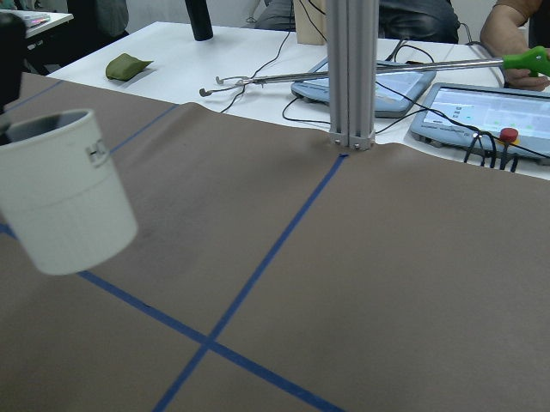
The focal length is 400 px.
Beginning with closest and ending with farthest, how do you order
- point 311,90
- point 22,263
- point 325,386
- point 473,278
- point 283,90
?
point 325,386 < point 473,278 < point 22,263 < point 311,90 < point 283,90

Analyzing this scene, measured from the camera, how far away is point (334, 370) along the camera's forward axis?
373 mm

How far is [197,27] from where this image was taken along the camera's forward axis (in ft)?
4.515

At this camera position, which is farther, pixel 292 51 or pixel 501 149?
pixel 292 51

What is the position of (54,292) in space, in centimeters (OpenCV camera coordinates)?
(-27.2, 10.8, 48.7)

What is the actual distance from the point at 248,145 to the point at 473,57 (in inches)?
28.71

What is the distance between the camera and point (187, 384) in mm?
381

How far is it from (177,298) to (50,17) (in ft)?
6.594

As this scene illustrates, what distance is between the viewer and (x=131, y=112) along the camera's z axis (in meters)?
0.833

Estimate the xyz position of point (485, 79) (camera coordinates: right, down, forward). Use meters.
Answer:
(0.482, -0.290, 0.915)

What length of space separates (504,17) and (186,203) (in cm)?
100.0

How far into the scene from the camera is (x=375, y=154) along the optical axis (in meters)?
0.611

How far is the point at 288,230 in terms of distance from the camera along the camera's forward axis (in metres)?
0.517

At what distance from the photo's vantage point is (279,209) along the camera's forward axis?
1.801ft

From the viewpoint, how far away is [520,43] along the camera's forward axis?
0.968 m

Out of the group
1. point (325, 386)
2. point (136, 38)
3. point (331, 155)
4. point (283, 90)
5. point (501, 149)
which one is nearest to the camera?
point (325, 386)

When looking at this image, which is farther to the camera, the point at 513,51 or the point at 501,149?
the point at 513,51

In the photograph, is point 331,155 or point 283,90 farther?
point 283,90

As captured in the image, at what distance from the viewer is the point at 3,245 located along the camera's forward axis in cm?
56.3

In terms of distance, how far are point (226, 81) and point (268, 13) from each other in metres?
0.495

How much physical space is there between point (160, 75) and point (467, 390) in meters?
1.164

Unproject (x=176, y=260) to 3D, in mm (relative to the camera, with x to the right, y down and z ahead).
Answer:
(-125, 71, 502)

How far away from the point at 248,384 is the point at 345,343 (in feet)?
0.331
